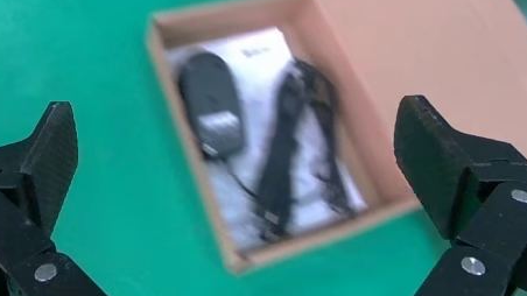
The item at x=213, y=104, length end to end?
It's 10 centimetres long.
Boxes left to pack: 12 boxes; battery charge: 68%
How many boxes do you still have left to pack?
There are 12 boxes left to pack.
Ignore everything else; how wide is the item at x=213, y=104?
About 5 centimetres across.
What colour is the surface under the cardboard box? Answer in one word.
Green
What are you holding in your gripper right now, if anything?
I am not holding anything, as my gripper is open and empty.
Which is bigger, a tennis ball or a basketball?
A basketball is bigger than a tennis ball.
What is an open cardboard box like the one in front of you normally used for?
It is normally used for storing, packing or shipping items.
